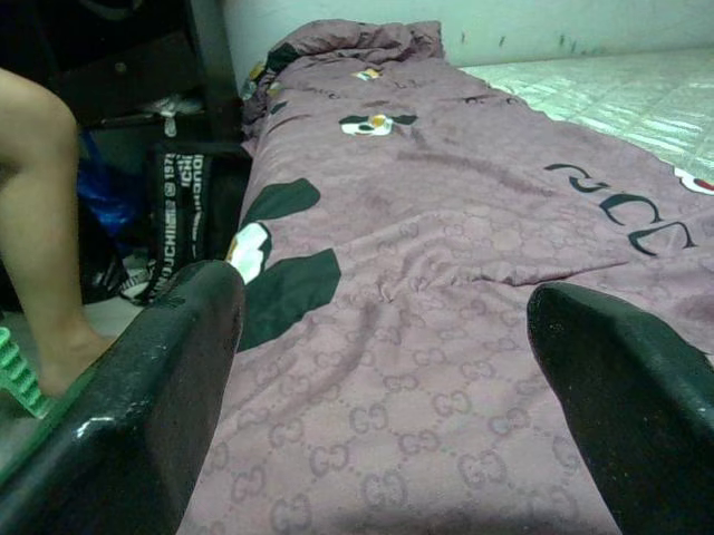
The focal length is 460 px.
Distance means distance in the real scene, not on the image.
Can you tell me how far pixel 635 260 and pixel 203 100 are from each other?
0.968 metres

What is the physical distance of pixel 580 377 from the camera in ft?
0.273

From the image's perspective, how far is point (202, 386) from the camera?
76 millimetres

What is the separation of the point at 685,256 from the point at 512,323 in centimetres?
14.6

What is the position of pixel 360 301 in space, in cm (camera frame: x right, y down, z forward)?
(0.3, 2.3, 29.0)

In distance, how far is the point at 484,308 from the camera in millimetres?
264

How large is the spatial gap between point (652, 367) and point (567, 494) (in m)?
0.118

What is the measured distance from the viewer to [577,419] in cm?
8.5

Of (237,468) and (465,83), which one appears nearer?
(237,468)

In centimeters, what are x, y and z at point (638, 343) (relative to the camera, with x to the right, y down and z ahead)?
(4.3, 1.2, 6.8)

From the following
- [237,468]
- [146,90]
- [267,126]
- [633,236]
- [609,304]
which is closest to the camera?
[609,304]

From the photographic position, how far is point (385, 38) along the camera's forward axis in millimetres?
1249

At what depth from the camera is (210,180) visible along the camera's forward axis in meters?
0.993

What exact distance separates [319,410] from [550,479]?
0.100 meters

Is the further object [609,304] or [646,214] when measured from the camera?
[646,214]

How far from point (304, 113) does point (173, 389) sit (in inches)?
31.12

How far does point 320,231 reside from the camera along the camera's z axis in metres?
0.389

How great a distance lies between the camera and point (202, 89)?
100.4 centimetres

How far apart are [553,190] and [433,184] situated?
112mm

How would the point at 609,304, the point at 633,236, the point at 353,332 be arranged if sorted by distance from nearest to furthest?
the point at 609,304 < the point at 353,332 < the point at 633,236

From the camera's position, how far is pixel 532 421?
7.03 inches

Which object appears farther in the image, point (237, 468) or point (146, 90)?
point (146, 90)

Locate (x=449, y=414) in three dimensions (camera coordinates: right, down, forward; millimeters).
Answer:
(39, 62, 189)
